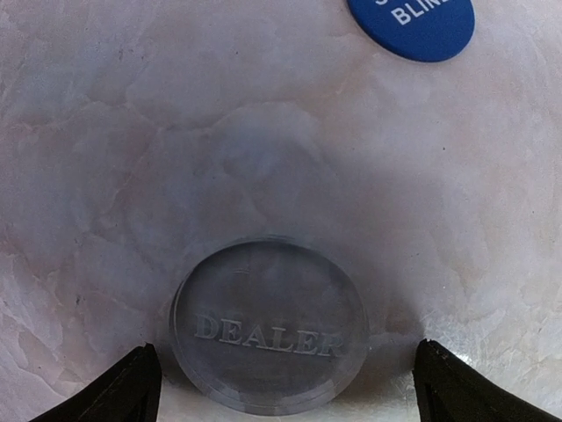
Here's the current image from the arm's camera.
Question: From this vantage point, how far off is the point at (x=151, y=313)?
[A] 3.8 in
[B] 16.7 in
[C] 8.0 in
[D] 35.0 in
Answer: [A] 3.8 in

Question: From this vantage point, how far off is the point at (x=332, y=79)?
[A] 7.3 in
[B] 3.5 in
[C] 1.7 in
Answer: [B] 3.5 in

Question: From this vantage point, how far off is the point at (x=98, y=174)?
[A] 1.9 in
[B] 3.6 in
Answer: [B] 3.6 in

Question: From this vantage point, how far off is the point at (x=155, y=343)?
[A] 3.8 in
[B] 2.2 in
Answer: [A] 3.8 in

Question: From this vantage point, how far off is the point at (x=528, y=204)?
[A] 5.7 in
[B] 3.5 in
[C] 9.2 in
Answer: [B] 3.5 in

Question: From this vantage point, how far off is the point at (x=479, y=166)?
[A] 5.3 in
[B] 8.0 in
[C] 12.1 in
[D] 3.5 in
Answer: [D] 3.5 in

